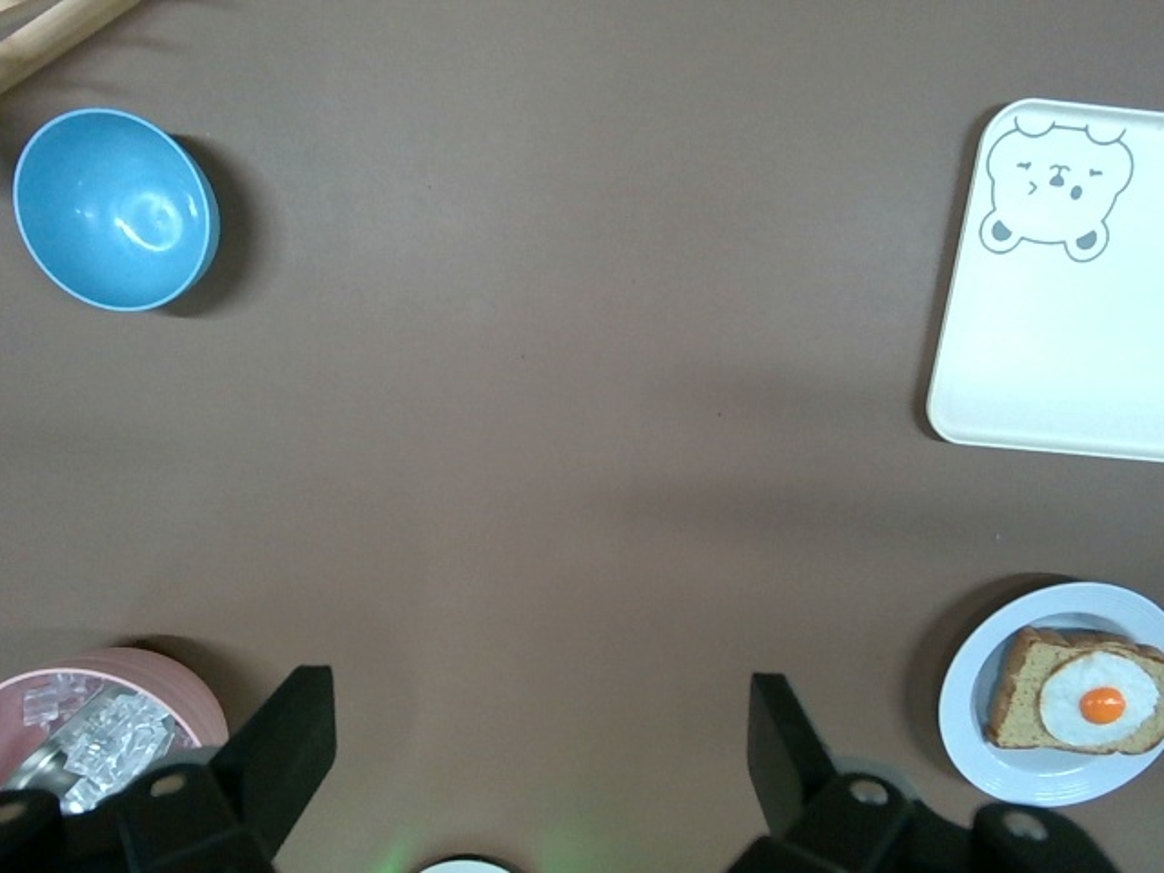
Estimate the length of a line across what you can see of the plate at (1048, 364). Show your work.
True size ≈ 27.0 cm
Opposite edges: (1044, 449), (1073, 105)
Size in the image = sqrt((1073 - 1044)^2 + (449 - 105)^2) = 345 px
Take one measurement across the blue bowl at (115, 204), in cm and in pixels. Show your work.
True size ≈ 13.4 cm
Opposite edges: (49, 274), (178, 145)
Size in the image = sqrt((178 - 49)^2 + (274 - 145)^2) = 182 px
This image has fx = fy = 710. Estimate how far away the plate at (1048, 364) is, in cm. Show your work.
Distance from the camera = focal length * true size / size in the image = 710 * 27.0 / 345 = 55.6 cm
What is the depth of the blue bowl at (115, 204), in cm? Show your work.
Distance from the camera = focal length * true size / size in the image = 710 * 13.4 / 182 = 52.3 cm
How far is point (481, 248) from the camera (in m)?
0.548
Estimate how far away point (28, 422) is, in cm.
57.0
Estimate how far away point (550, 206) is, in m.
0.542
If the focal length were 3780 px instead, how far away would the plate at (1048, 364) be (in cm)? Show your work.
Distance from the camera = focal length * true size / size in the image = 3780 * 27.0 / 345 = 295.8 cm
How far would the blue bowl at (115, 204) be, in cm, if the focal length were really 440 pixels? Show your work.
Distance from the camera = focal length * true size / size in the image = 440 * 13.4 / 182 = 32.4 cm
